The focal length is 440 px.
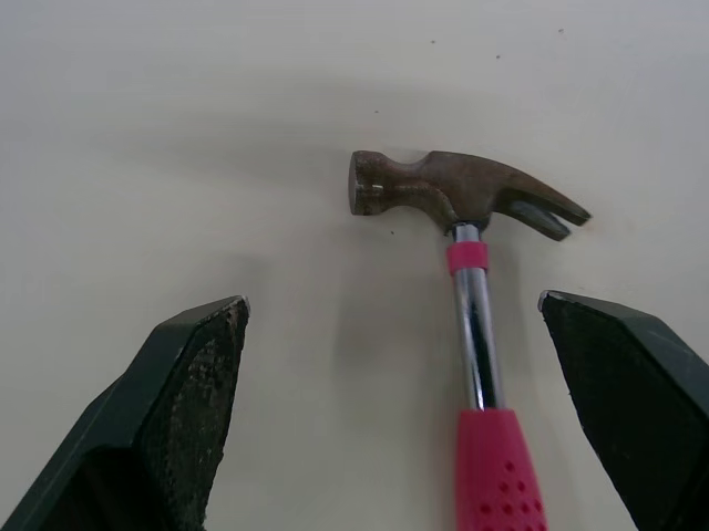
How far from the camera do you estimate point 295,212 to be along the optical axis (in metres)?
0.136

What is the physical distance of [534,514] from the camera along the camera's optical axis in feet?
0.316

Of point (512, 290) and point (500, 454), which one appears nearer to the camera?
point (500, 454)

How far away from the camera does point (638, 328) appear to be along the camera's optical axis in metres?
0.071

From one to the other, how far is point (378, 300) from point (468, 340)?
0.093 ft

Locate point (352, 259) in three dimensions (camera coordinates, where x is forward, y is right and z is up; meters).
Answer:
(0.133, -0.002, 0.002)

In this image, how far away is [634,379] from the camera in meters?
0.069

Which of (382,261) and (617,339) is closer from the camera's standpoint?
(617,339)

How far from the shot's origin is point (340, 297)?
12.7 cm

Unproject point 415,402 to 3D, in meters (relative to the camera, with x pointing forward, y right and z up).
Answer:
(0.117, 0.015, -0.036)

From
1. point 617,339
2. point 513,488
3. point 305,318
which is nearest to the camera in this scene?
point 617,339

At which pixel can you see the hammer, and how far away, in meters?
[464, 198], 0.127 meters

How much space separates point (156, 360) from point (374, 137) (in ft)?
0.337

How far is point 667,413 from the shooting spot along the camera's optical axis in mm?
62

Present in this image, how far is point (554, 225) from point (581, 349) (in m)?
0.061

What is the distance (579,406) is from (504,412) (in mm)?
23

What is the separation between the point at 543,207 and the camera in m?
0.135

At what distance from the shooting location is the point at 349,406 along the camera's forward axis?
4.45 inches
